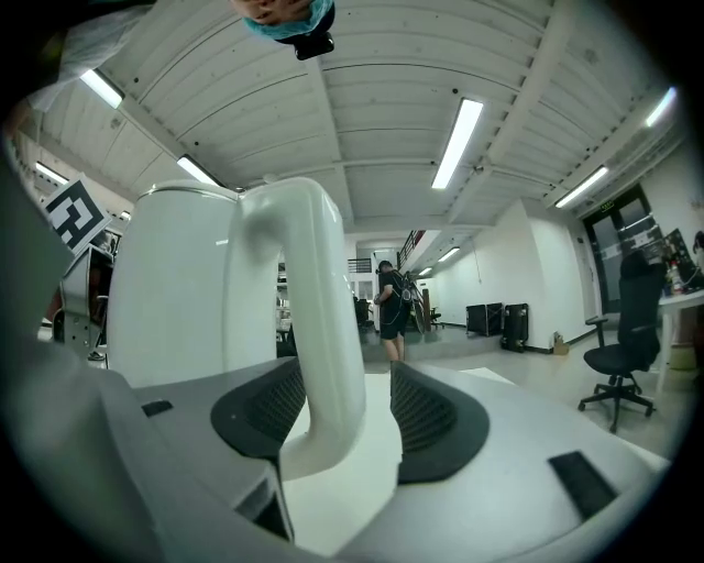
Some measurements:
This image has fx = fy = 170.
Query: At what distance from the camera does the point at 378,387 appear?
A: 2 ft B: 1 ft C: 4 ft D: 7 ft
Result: B
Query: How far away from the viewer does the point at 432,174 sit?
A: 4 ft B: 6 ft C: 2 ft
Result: B
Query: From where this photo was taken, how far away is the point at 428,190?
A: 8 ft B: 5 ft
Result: A
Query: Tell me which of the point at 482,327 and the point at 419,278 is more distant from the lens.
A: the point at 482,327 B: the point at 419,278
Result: B
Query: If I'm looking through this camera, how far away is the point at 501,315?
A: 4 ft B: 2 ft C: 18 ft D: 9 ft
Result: D
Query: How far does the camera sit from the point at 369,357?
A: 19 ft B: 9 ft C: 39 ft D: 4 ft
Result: B
